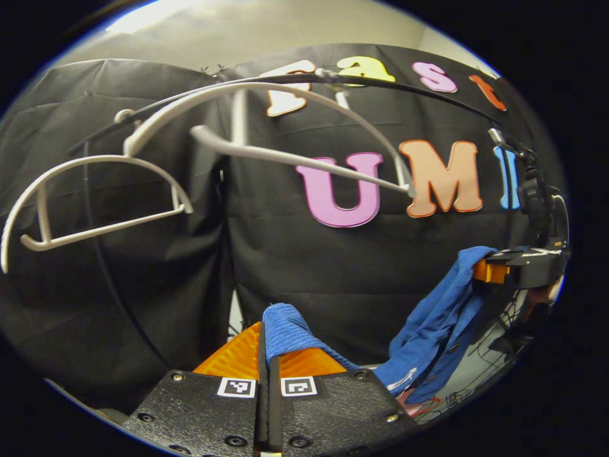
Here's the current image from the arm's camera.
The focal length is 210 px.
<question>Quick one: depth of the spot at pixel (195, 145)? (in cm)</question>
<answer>63.2 centimeters</answer>
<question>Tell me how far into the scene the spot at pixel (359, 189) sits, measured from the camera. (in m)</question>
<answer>0.675 meters</answer>
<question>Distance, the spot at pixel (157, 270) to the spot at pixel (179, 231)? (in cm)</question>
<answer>16.5 centimeters</answer>
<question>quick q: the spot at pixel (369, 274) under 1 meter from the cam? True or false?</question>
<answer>true</answer>
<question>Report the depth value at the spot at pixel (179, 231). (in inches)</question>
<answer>22.0 inches</answer>
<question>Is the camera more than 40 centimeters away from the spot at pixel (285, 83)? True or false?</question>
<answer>false</answer>
